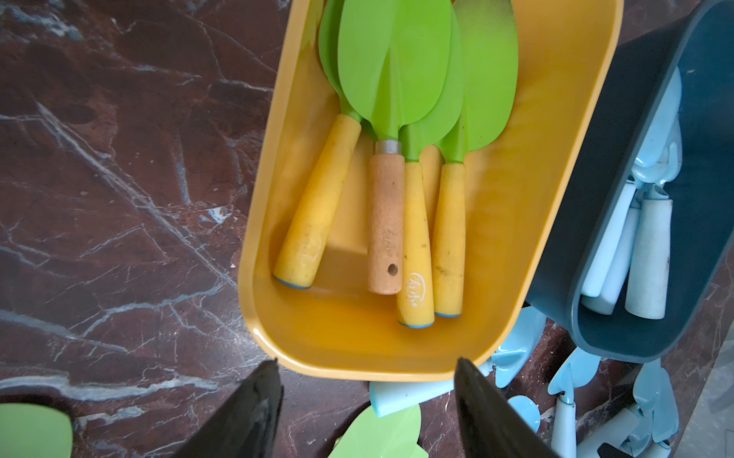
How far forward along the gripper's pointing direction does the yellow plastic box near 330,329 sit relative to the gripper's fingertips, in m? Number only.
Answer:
0.051
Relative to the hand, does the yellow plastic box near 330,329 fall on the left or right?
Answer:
left
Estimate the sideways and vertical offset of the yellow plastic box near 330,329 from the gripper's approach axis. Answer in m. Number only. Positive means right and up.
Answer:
-0.022, -0.035
